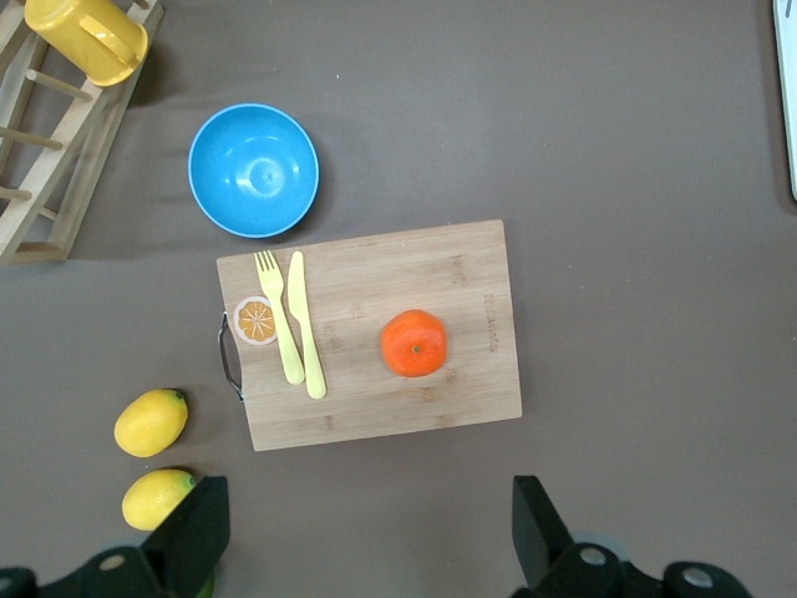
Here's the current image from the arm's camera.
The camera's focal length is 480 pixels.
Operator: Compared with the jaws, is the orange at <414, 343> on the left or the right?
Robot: right
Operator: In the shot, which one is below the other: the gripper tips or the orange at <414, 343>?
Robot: the gripper tips
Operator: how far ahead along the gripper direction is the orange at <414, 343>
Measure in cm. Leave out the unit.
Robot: 33.9
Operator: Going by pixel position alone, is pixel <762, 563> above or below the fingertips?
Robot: below
